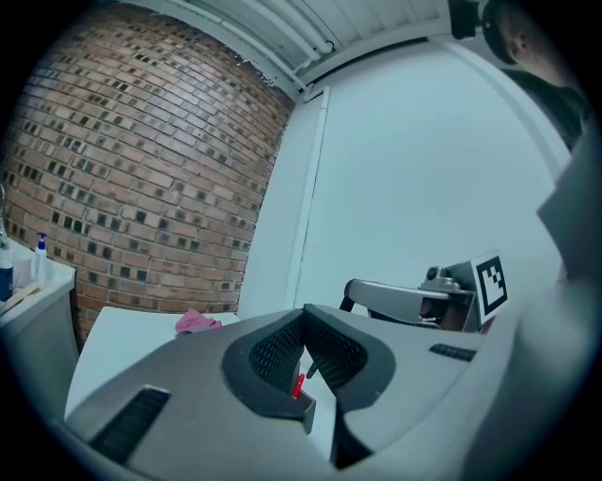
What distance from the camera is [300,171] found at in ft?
2.284

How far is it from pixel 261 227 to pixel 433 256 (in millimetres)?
766

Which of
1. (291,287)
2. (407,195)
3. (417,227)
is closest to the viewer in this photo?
(417,227)

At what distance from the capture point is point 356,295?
0.456ft

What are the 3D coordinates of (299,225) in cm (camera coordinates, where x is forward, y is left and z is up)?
(55.9, 0.9, 5.6)

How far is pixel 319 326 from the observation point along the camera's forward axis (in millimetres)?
85

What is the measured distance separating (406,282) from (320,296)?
0.869 ft

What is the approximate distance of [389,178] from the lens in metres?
0.404

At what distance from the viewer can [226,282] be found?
0.704 m

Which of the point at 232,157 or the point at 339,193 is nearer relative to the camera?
the point at 339,193

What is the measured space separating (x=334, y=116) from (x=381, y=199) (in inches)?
25.75

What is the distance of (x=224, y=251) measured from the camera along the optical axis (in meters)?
0.698

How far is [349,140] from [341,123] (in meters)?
0.175

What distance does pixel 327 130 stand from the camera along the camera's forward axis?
26.28 inches

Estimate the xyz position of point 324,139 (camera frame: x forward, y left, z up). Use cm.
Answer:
(66.3, -11.8, 54.0)

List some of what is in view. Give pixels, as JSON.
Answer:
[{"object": "red pen", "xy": [296, 385]}]

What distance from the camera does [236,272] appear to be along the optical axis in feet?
2.461

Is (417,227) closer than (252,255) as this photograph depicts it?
Yes
